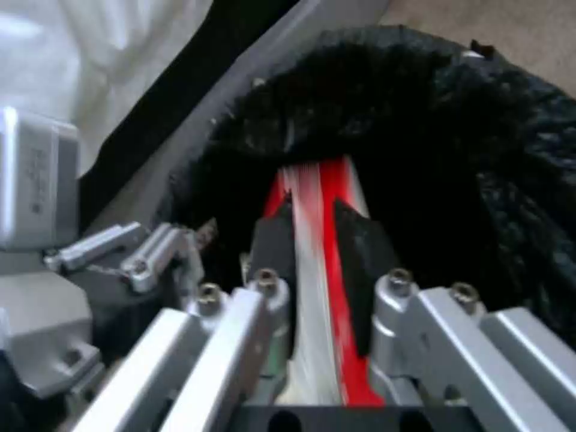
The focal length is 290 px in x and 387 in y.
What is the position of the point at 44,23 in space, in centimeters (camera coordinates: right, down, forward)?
(-30.5, -18.2, 36.4)

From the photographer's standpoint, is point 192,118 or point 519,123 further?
point 192,118

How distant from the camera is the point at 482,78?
16.9cm

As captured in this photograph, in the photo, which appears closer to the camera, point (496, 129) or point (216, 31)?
point (496, 129)

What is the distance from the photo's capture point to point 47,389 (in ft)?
0.359

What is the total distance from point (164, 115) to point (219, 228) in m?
0.435

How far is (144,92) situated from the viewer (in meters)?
0.495

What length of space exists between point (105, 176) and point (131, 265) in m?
0.455

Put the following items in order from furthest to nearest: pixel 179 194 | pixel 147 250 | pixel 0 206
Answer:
pixel 179 194
pixel 147 250
pixel 0 206

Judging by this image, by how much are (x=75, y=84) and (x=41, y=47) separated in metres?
0.045

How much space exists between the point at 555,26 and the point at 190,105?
2.734 feet

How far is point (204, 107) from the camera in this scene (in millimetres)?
624

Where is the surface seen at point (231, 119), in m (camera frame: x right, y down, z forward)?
(-0.037, -0.049, 0.193)

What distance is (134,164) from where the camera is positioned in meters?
0.557

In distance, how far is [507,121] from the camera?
167 mm

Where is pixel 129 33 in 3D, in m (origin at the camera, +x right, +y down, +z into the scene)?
(-0.236, -0.207, 0.433)

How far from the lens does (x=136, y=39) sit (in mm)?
443

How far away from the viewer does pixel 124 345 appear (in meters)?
0.134

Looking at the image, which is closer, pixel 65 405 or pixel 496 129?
pixel 65 405

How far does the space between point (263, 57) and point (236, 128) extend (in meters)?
0.521

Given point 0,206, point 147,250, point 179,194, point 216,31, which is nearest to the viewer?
point 0,206

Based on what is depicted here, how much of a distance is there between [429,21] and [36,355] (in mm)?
971

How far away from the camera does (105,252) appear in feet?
0.520
